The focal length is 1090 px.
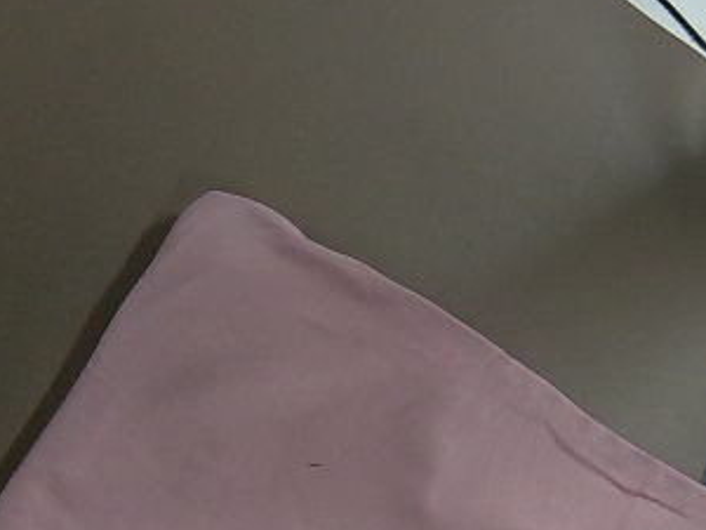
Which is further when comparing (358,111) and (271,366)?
(358,111)

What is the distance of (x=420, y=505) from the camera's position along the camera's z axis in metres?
0.330

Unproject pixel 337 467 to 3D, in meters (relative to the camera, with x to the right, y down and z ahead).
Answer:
(-0.005, 0.060, 0.323)

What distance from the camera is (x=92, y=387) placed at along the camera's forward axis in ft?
0.978

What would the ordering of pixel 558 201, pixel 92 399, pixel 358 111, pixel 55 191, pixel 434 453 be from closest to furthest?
pixel 92 399 < pixel 55 191 < pixel 434 453 < pixel 358 111 < pixel 558 201

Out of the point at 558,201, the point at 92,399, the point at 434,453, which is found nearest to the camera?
the point at 92,399

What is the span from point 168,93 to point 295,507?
0.433 feet

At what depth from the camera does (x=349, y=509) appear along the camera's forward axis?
0.319 meters

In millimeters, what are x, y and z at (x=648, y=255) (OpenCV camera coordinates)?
(115, -4, 418)

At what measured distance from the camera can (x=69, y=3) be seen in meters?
0.344

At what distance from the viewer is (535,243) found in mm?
394

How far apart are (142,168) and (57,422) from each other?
3.24 inches

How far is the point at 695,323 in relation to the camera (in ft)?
1.369

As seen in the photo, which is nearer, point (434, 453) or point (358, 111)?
point (434, 453)

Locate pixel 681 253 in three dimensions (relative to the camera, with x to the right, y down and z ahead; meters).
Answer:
(0.131, -0.005, 0.428)

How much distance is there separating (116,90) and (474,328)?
13.4cm

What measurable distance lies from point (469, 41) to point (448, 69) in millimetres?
19

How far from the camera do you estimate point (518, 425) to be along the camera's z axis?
35.9cm

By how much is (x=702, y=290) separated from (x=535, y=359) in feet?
0.311

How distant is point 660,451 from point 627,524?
0.112 ft

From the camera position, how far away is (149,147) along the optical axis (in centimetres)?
33.7

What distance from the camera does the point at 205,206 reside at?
0.336 m

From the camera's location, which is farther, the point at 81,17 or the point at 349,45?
the point at 349,45
